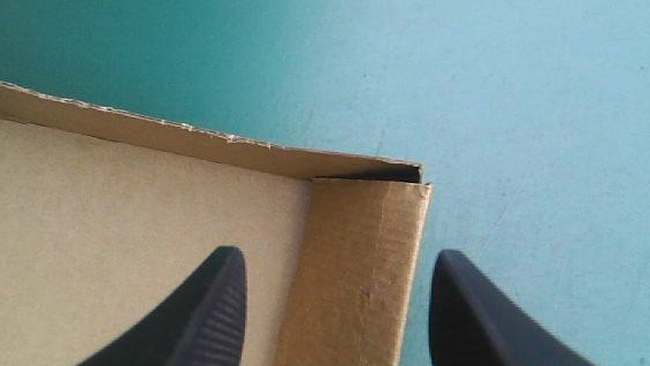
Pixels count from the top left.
From fingertips to the box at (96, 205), what's the distance? (in inches) No need to be exact.
=> Roughly 9in
